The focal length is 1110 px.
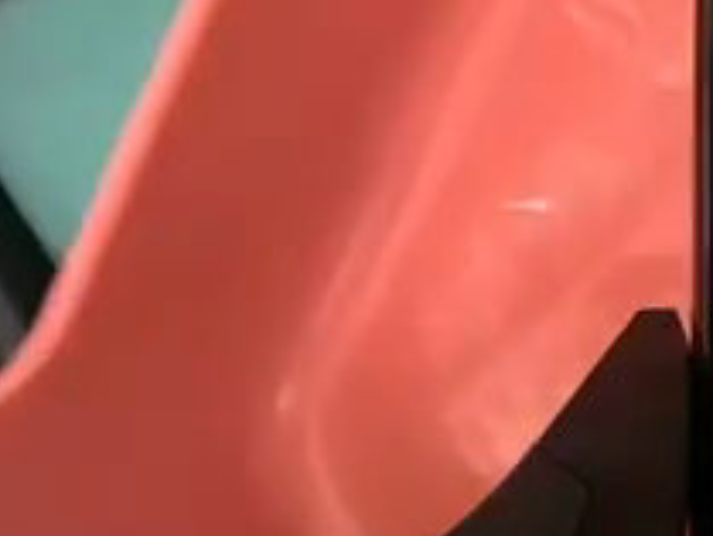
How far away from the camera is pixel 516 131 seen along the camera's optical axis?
0.164 meters

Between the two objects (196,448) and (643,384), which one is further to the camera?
(196,448)

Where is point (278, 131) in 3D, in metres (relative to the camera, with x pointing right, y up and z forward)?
(-0.010, 0.019, 0.155)

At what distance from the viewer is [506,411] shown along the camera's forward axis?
168 millimetres

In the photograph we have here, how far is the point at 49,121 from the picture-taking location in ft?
0.690

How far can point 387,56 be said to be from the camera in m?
0.163

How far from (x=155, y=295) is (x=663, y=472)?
0.313ft

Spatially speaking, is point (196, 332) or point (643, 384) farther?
point (196, 332)

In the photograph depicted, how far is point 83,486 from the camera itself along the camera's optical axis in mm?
150

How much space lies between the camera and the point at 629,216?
0.158 metres

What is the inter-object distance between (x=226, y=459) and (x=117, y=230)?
0.046m

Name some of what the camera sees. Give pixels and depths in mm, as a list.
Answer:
- red bin (506, 151): 165 mm

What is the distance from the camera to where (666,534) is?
0.063 meters

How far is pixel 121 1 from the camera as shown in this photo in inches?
8.00

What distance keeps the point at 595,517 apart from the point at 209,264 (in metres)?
0.101

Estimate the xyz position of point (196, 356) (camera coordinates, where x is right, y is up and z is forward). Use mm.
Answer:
(-22, -12, 166)

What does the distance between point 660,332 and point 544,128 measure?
71 millimetres
